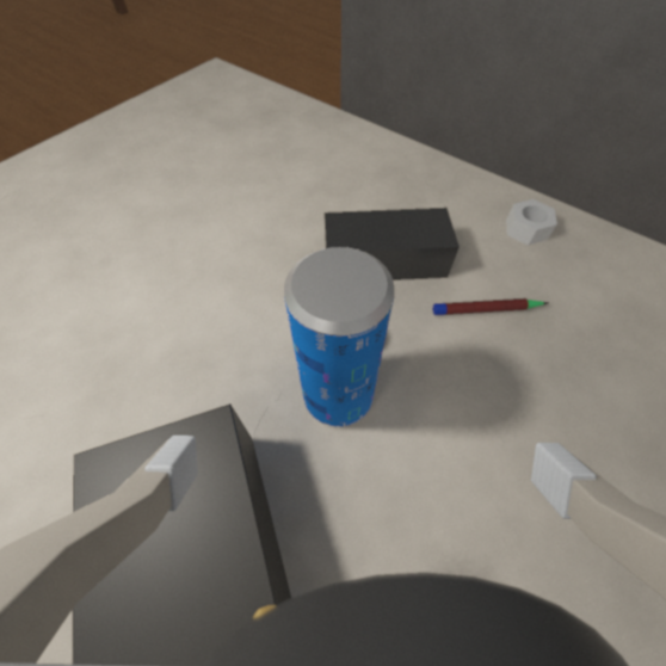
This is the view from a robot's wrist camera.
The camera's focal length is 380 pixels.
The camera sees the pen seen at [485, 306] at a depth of 32.4 centimeters.
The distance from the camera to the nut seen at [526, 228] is 36.3 centimeters.
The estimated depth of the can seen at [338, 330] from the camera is 16.8 centimeters.
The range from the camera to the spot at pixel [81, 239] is 38.4 centimeters.
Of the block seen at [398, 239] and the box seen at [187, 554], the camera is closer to the box.
